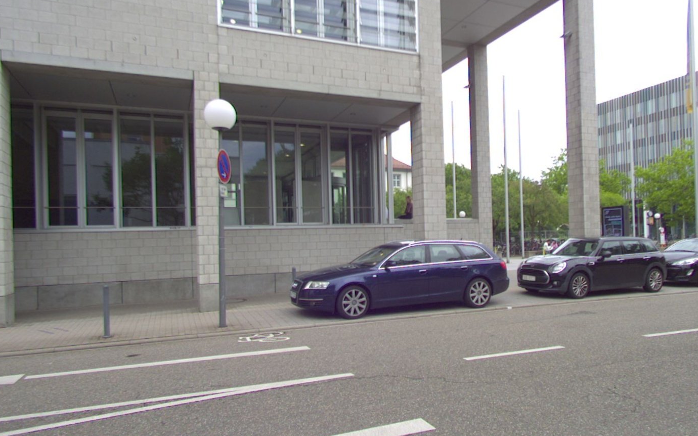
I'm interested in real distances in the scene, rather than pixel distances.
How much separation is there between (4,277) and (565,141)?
1440cm

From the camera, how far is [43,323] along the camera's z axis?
35.8 feet

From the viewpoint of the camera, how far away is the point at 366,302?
9.66 m

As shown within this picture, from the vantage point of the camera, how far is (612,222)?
19957 millimetres

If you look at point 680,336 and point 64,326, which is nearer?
point 680,336

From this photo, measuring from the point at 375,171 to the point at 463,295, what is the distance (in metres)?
6.18

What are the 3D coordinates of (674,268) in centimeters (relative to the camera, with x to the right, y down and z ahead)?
(918, 138, 1346)

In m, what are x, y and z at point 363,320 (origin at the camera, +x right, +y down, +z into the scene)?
(0.29, 1.91, 9.61)

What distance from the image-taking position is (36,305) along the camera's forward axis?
12079mm

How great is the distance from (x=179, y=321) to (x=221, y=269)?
1287mm

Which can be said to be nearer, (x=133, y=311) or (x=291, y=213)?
(x=133, y=311)

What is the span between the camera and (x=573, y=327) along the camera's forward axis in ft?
27.6

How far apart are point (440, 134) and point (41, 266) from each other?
32.6ft

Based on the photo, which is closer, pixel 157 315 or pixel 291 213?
pixel 157 315

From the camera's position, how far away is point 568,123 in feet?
49.3

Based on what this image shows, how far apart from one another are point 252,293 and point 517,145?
1009 inches

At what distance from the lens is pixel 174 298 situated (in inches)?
514

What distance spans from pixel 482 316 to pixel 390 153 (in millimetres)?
7109

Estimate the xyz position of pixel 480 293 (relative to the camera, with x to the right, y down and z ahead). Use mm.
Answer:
(2812, 1552, 10526)

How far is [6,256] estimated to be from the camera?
9957 mm

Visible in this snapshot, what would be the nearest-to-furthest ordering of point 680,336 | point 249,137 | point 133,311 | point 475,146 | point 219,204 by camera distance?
point 680,336
point 219,204
point 133,311
point 249,137
point 475,146

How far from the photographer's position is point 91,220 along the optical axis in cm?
1367

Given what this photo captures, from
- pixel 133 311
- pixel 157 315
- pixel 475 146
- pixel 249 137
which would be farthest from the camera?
pixel 475 146
